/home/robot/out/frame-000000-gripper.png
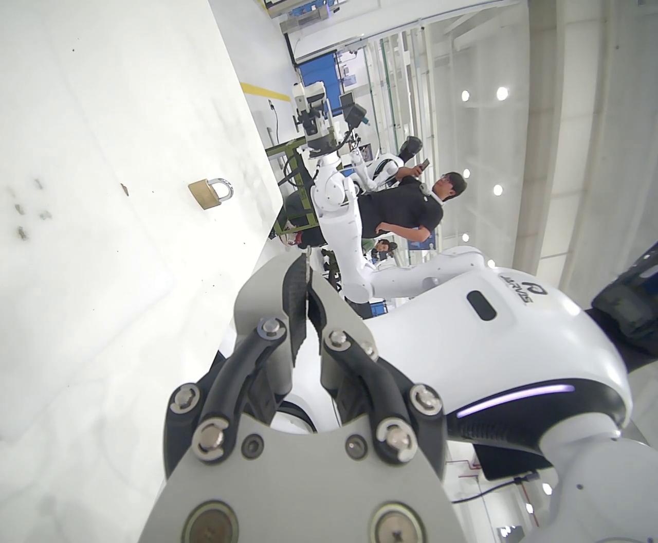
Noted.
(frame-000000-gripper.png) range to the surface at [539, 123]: 11.6 ft
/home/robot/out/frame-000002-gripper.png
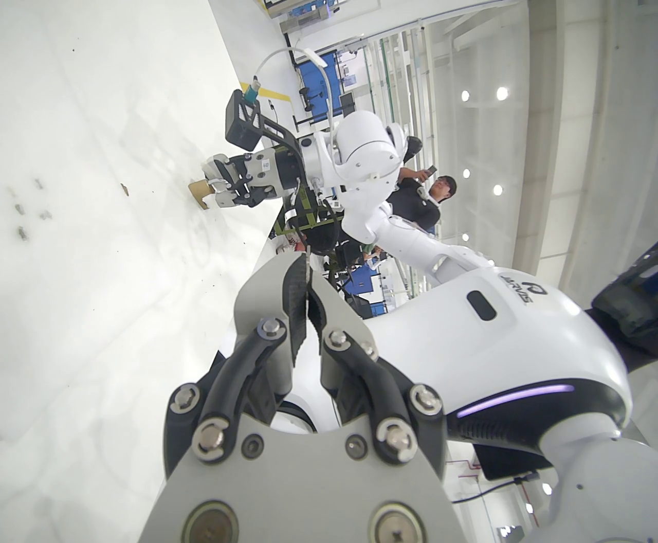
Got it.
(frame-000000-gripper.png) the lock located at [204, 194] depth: 1.3 ft
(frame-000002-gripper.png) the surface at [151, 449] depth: 0.8 ft
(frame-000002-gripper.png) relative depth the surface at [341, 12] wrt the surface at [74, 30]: 12.6 ft
